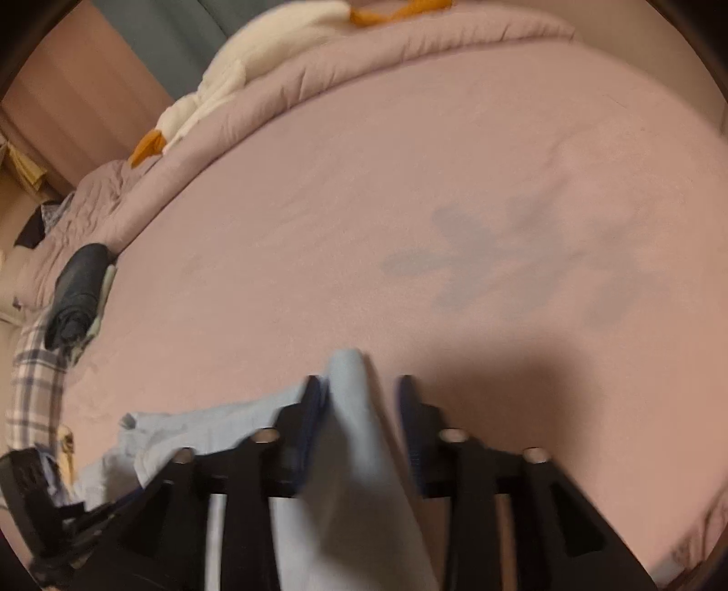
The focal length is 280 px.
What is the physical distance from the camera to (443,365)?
13.0 cm

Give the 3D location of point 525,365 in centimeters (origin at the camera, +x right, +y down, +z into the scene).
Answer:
(7.6, 2.5, 11.4)

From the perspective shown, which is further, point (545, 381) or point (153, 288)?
point (153, 288)

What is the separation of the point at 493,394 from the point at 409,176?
0.17 meters

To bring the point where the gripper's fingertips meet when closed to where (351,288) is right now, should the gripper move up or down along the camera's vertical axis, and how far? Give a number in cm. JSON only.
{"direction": "up", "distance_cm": 5.0}

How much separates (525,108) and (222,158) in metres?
0.49

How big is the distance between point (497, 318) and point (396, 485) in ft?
0.30

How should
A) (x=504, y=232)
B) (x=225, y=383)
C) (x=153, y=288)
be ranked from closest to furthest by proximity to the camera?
(x=504, y=232)
(x=225, y=383)
(x=153, y=288)

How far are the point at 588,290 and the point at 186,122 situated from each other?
768mm

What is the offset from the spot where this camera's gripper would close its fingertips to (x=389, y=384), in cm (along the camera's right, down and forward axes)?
(1.2, 0.0, 0.7)

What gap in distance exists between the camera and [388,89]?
30.7cm

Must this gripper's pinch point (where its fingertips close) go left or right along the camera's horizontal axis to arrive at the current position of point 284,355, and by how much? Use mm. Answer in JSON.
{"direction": "left", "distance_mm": 50}

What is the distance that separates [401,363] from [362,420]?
0.121 feet

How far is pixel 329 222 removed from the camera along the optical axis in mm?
210

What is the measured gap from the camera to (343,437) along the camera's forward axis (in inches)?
4.53

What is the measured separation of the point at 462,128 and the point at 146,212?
601 millimetres

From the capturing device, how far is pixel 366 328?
156 millimetres

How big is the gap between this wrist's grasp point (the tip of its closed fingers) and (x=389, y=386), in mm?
13

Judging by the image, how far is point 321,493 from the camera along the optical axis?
10.8cm

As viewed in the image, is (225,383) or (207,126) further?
(207,126)

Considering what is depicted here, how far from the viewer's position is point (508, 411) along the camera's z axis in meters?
0.11

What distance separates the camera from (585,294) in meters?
0.11

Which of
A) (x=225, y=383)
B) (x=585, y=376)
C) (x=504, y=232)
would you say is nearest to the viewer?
(x=585, y=376)

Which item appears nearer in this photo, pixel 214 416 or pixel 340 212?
pixel 214 416

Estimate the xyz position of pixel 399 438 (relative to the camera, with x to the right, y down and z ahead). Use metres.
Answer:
(0.017, 0.059, 0.119)

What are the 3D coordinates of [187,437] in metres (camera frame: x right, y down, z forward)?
(-0.124, 0.089, 0.156)

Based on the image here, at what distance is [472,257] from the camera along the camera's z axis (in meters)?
0.15
